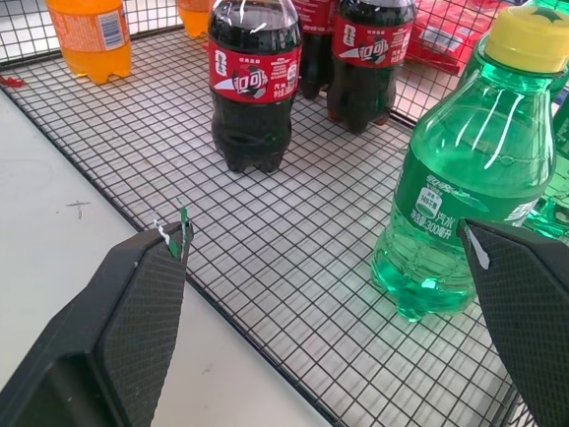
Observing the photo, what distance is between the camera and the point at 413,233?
0.644 feet

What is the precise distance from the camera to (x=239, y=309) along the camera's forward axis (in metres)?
0.225

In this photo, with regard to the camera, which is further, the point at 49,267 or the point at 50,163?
the point at 50,163

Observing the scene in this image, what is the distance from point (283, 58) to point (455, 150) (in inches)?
5.47

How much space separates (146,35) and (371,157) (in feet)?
1.067

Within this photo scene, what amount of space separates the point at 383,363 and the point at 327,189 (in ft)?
0.468

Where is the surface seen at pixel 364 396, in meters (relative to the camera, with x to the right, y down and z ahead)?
(0.041, 0.093, 0.196)

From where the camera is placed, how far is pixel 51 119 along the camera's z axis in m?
0.337

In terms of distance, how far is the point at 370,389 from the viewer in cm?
19.9

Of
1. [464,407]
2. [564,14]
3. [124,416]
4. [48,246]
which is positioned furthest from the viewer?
[48,246]

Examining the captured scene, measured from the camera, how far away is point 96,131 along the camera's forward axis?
1.088ft

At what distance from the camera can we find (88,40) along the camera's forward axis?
1.119 ft

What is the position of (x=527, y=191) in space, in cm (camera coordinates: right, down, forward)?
(10.0, -0.9, 15.7)

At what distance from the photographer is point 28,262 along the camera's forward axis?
0.234m

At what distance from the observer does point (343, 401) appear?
193 mm

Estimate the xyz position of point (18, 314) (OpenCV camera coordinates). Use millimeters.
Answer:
(-144, 55, 211)

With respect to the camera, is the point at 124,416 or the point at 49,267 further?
the point at 49,267

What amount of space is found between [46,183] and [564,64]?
0.311 metres

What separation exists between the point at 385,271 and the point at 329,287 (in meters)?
0.036

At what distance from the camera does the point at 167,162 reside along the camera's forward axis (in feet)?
1.021

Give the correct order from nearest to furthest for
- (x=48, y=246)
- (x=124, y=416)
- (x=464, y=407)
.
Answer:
(x=124, y=416), (x=464, y=407), (x=48, y=246)

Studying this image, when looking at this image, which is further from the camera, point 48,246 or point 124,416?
point 48,246

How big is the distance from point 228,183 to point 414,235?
155mm
